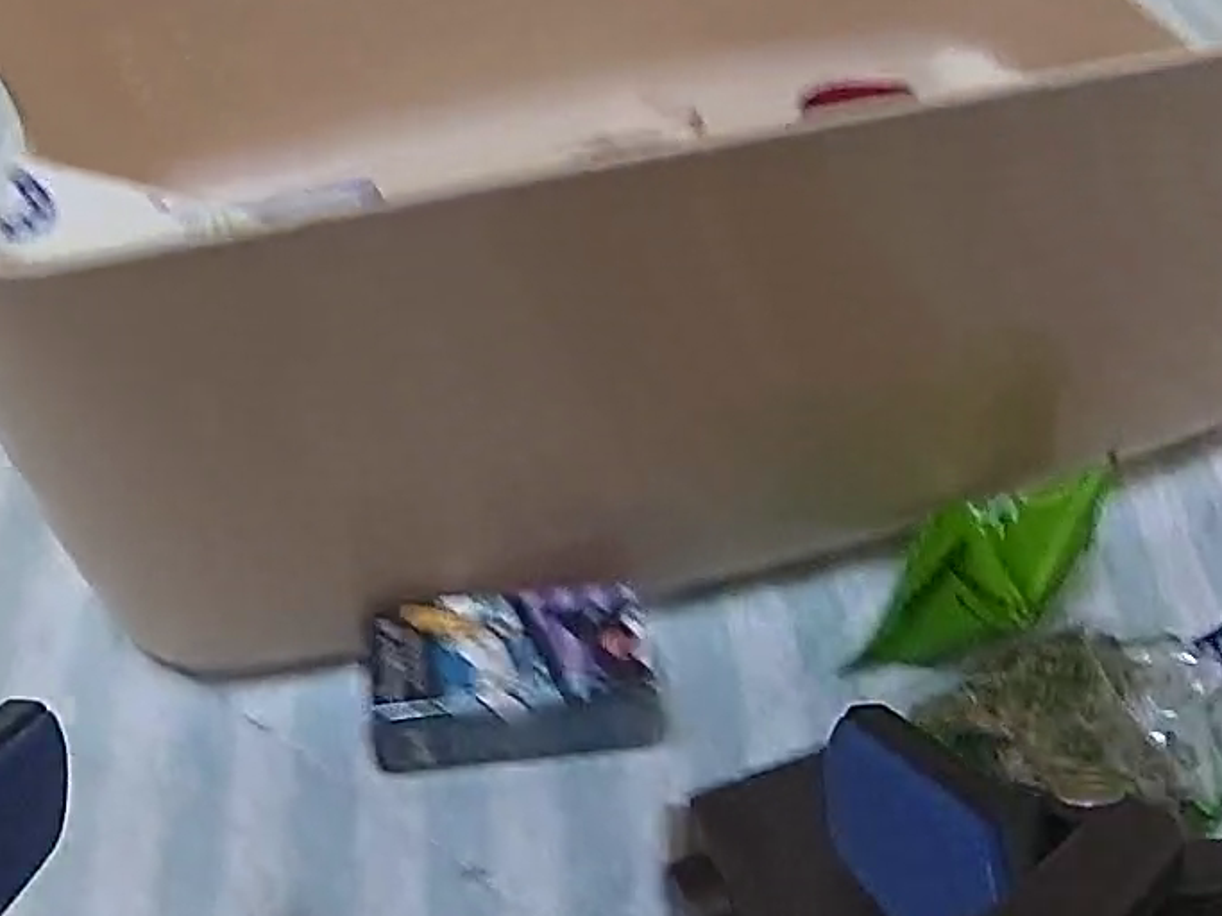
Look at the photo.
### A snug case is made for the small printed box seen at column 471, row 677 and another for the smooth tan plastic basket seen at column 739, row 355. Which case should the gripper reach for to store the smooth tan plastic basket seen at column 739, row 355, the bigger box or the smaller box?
The bigger box.

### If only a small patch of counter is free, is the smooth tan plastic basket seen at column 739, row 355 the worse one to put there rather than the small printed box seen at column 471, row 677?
Yes.

